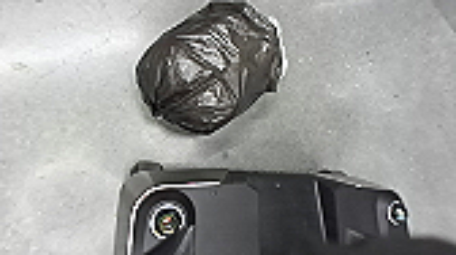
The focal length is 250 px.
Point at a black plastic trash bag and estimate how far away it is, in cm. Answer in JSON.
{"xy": [210, 71], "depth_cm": 52.7}
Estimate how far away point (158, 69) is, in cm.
52.7
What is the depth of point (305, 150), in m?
0.896
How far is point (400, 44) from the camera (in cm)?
114.9
